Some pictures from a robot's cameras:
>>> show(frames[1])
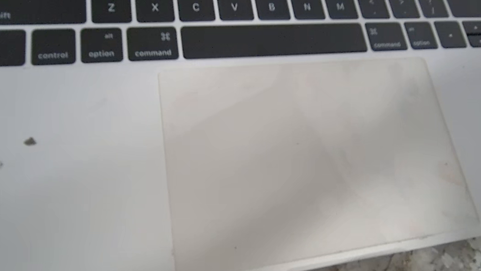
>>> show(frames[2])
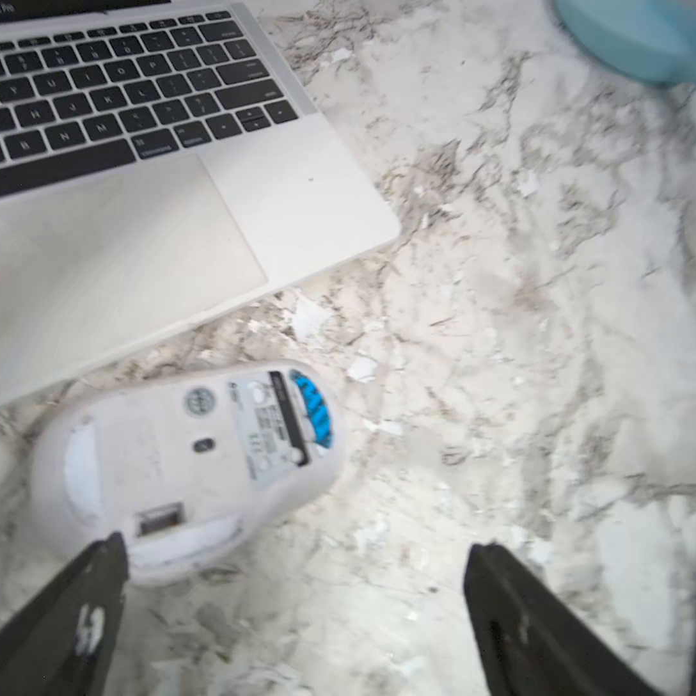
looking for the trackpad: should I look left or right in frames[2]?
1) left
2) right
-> 1
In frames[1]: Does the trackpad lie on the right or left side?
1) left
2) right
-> 2
